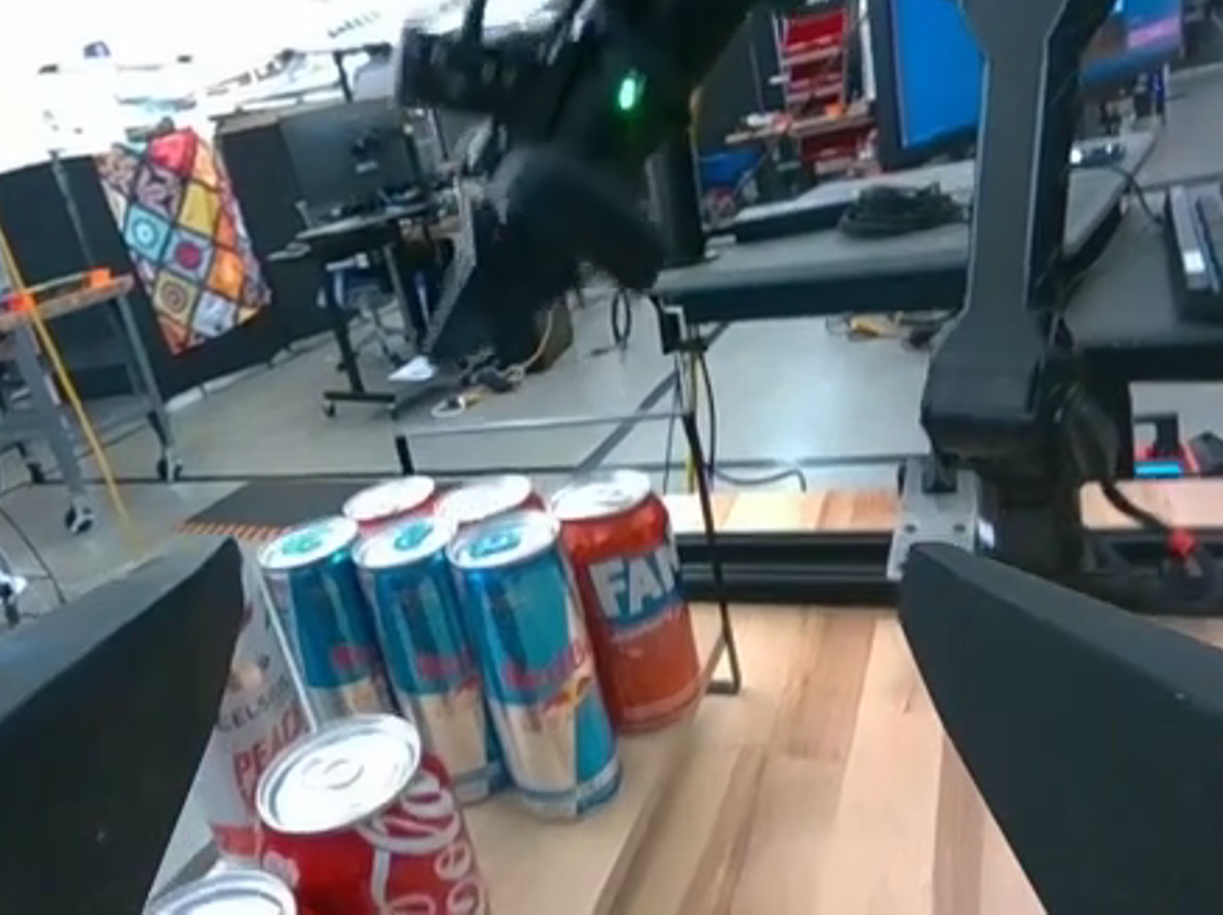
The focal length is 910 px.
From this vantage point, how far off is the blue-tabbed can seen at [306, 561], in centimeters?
Its depth is about 43.7cm.
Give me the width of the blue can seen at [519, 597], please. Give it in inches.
Best guess: 1.9in.
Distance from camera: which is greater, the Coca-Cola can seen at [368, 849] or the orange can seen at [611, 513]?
The orange can is farther.
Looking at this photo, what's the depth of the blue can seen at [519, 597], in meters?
Somewhere near 0.386m.
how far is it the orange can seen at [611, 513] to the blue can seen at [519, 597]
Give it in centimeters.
Just about 7.4cm.
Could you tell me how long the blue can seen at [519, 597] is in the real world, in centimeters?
About 14.0cm.
